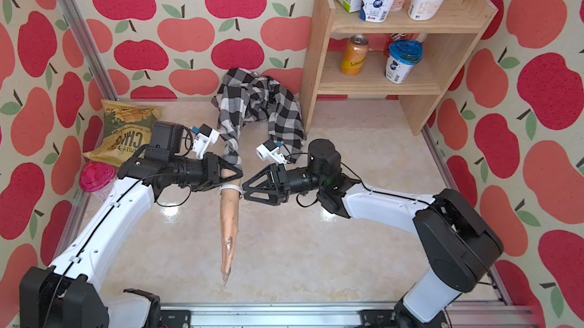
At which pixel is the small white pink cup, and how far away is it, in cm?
(398, 2), 83.4 cm
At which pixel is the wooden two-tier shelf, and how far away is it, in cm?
(396, 55), 91.8 cm
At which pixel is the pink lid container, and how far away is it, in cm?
(94, 175), 90.7 cm
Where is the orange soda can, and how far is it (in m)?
(354, 56), 0.942 m
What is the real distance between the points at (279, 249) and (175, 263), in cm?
28.3
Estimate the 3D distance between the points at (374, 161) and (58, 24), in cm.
106.6
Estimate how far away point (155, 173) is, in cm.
56.4
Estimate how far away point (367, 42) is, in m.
0.930
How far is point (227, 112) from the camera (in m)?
0.841
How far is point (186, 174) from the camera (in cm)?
66.6
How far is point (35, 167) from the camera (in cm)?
83.6
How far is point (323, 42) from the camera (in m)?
0.834
